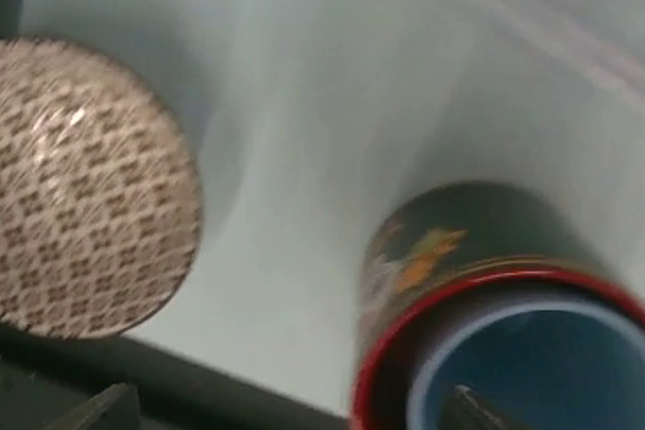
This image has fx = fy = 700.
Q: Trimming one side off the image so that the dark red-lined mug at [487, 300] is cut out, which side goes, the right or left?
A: Right
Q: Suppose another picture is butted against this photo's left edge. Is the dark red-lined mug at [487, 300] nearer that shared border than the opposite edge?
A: No
